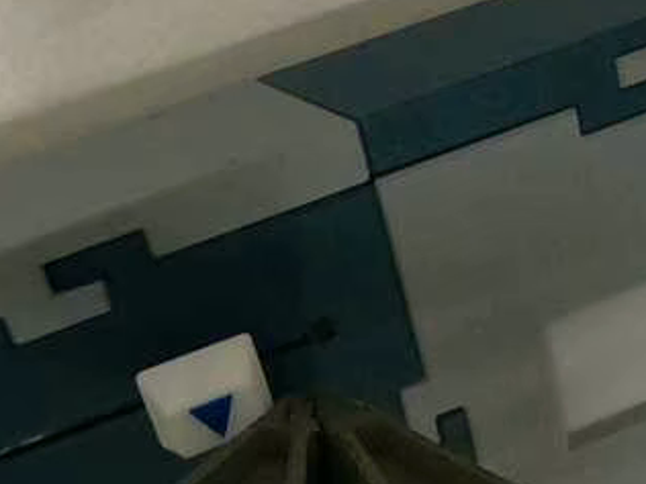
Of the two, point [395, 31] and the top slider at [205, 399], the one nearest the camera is the top slider at [205, 399].
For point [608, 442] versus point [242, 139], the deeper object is point [608, 442].
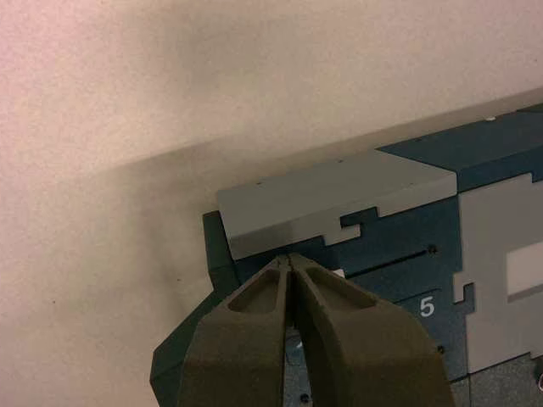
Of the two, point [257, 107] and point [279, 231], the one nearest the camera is point [279, 231].
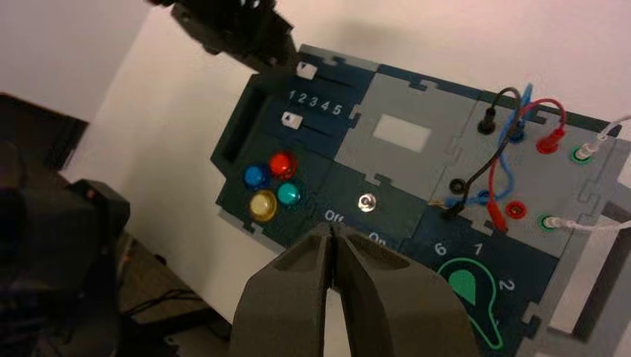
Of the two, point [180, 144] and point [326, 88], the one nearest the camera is point [326, 88].
